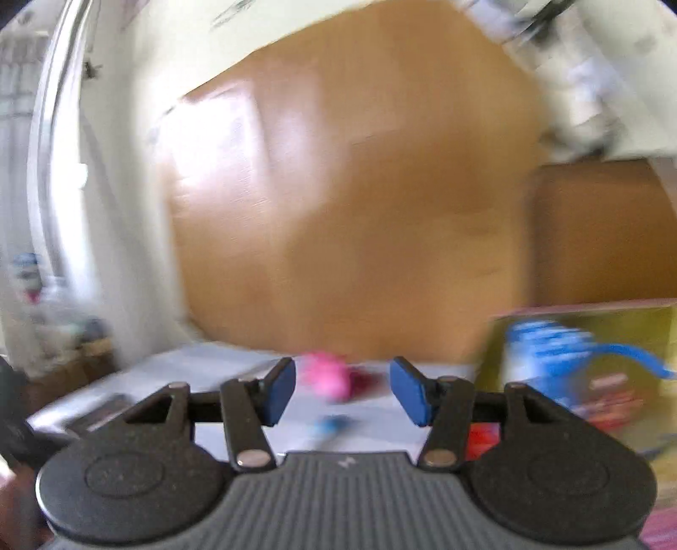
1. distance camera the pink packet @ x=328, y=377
It's roughly 37.4 cm from the lens.
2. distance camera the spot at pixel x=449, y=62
It's roughly 31.2 cm from the lens.
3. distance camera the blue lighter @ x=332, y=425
It's roughly 30.3 cm from the lens.
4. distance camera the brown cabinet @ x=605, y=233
It's roughly 28.6 cm from the lens.
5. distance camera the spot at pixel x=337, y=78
It's roughly 38.1 cm from the lens.
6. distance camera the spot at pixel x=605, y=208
It's roughly 27.7 cm from the lens.
